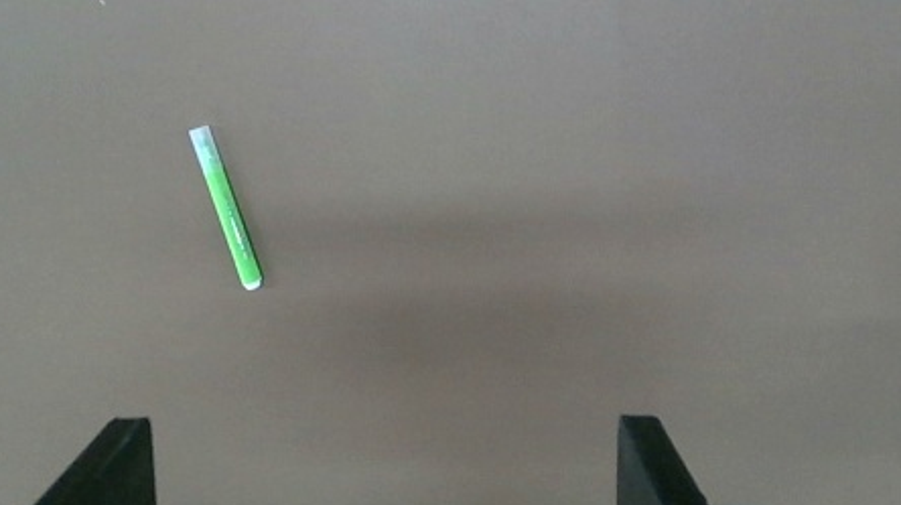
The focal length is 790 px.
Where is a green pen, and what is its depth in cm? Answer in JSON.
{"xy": [226, 209], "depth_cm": 59.3}
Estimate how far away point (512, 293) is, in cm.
60.6
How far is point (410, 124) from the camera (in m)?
0.59
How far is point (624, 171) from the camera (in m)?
0.59
